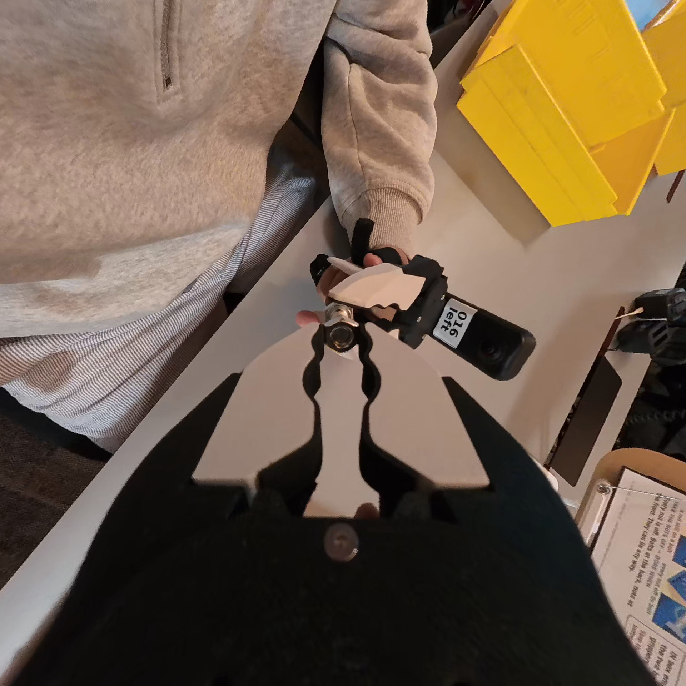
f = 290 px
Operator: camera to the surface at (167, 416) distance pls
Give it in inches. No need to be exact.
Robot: ~12 inches
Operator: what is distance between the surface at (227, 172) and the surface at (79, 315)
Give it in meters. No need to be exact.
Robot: ~0.19 meters
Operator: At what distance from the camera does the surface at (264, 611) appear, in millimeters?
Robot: ~43 millimeters
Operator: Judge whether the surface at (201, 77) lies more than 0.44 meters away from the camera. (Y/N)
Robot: N
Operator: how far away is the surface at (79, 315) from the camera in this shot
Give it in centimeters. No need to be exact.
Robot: ~24 centimeters
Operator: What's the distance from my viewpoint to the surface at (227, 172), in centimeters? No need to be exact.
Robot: ~29 centimeters
